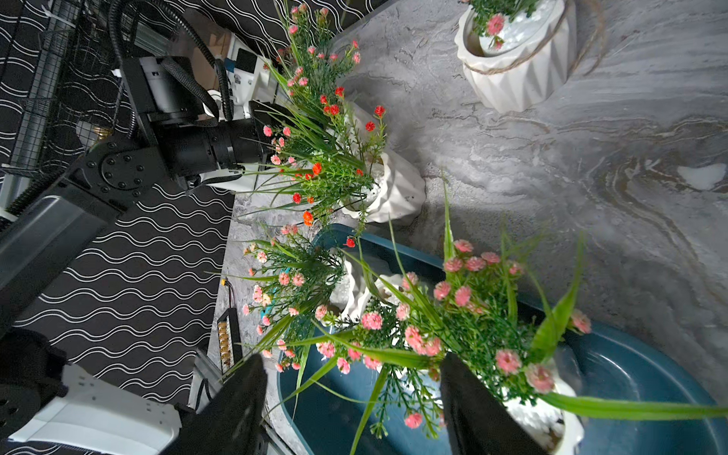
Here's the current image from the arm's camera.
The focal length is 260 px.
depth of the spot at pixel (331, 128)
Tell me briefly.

About 26.5 centimetres.

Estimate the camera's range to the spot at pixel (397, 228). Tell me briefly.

Looks like 34.0 centimetres.

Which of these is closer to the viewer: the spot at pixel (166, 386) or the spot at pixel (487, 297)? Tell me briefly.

Should be the spot at pixel (487, 297).

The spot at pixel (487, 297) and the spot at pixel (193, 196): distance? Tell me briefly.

77.1 centimetres or so.

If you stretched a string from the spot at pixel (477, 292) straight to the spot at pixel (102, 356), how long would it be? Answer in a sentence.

That's roughly 80.4 centimetres.

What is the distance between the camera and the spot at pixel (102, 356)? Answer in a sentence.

It's roughly 55.6 centimetres from the lens.

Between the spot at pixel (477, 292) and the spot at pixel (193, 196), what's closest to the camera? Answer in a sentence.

The spot at pixel (477, 292) is in front.

